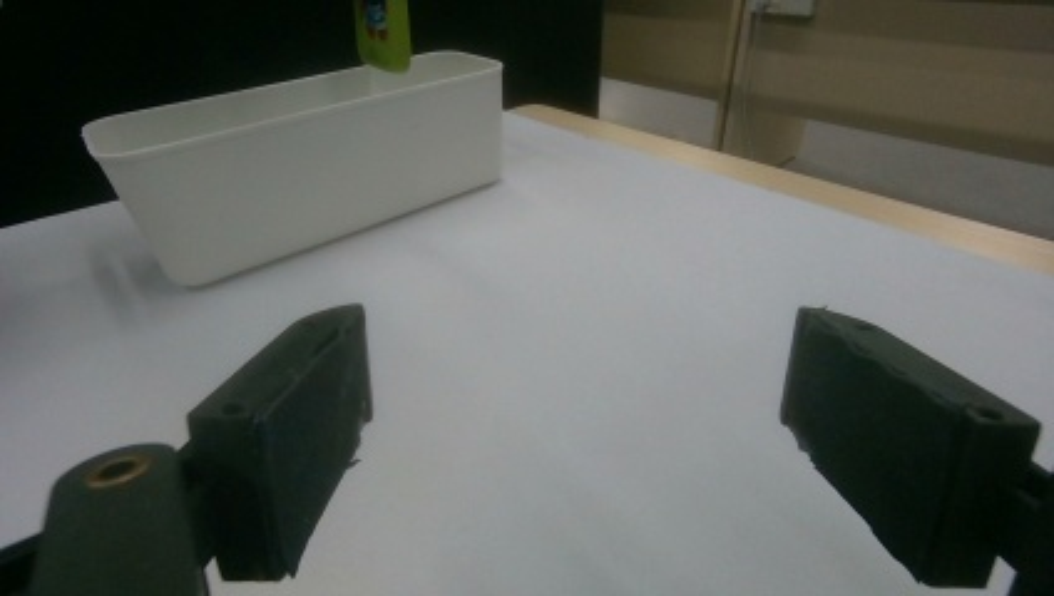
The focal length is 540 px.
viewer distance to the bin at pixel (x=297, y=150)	34.5 cm.
